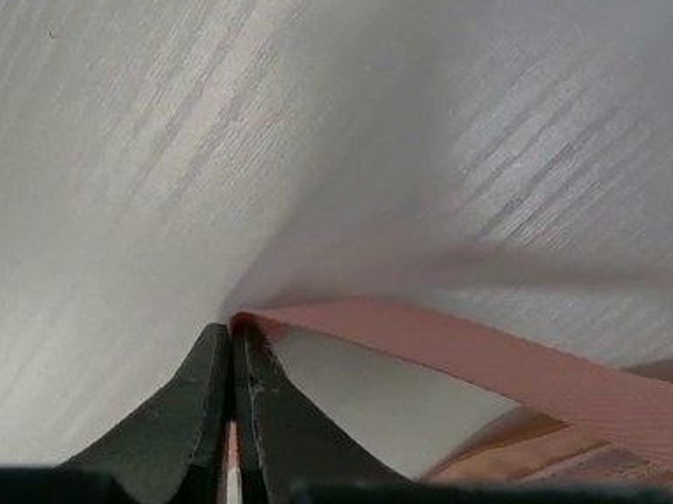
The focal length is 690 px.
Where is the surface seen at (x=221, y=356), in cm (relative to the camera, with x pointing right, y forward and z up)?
(-2.0, 11.8, -1.8)

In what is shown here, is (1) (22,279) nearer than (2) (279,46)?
No

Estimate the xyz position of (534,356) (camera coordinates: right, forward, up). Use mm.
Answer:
(38, 140, -20)

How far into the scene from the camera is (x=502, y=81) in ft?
0.40

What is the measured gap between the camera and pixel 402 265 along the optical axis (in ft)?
0.45

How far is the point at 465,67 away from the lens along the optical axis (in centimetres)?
12.0

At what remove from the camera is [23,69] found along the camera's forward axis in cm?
12.6

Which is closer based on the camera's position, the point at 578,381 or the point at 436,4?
the point at 436,4

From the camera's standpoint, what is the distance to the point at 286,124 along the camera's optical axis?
0.13 meters

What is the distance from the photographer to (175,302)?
14.7cm

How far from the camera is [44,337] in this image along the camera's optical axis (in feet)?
0.51

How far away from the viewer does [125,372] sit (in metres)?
0.16

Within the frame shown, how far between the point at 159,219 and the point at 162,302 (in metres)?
0.02

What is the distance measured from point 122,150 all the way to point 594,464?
11.3 centimetres

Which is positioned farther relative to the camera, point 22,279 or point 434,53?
point 22,279

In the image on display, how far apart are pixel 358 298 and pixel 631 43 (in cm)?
6.6

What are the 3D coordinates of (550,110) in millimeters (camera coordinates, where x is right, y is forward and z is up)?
(36, 122, 24)

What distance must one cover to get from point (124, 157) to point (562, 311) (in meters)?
0.09

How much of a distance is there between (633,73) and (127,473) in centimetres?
10.0

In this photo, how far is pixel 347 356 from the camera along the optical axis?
14.8cm

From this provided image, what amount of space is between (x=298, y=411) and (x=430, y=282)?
0.05 meters
